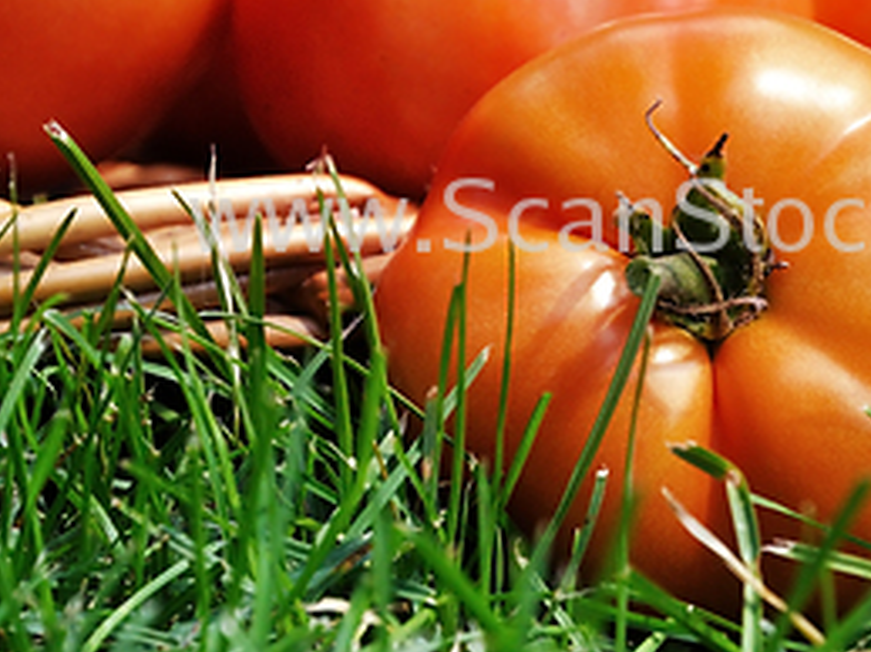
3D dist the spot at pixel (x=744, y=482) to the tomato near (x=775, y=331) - 2.0 centimetres.
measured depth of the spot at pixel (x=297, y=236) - 31.9 centimetres.
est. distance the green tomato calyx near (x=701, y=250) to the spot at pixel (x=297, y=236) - 5.8 centimetres.
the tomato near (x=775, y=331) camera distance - 30.0 centimetres.
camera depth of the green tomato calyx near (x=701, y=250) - 29.8 centimetres.
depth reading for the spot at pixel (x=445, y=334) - 29.2 centimetres.
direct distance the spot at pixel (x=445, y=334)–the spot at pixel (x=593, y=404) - 2.0 centimetres.
